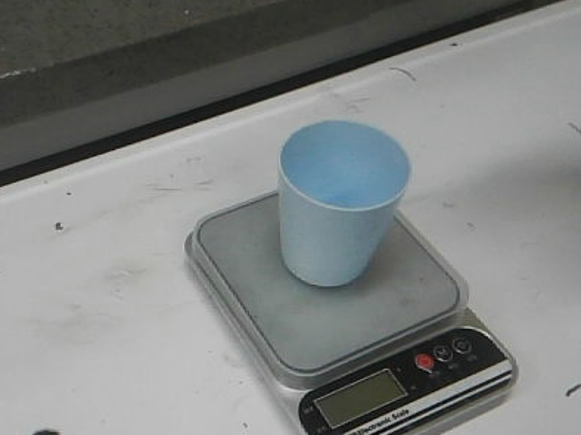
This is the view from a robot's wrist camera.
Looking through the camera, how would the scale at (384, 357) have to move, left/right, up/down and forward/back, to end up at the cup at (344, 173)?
left by 0.026m, up by 0.113m and back by 0.006m
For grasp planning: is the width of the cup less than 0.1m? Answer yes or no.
yes
